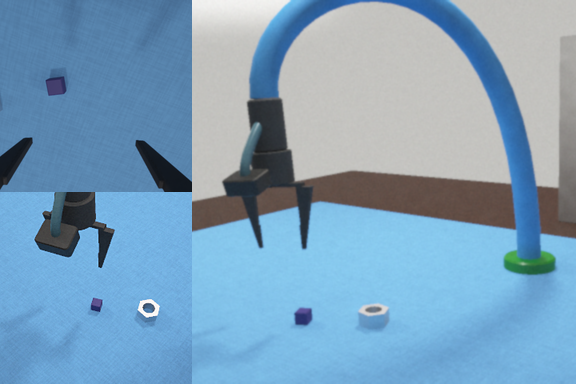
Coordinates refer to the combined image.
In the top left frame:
(1) hey which is further back, the cube seen at column 56, row 86 or pixel column 50, row 137
[a] pixel column 50, row 137 [b] the cube seen at column 56, row 86
Solution: [a] pixel column 50, row 137
(2) hey which is further back, pixel column 182, row 38 or pixel column 26, row 155
[a] pixel column 182, row 38 [b] pixel column 26, row 155
Solution: [b] pixel column 26, row 155
(3) hey which is further back, pixel column 3, row 189 or pixel column 98, row 9
[a] pixel column 3, row 189 [b] pixel column 98, row 9
Solution: [a] pixel column 3, row 189
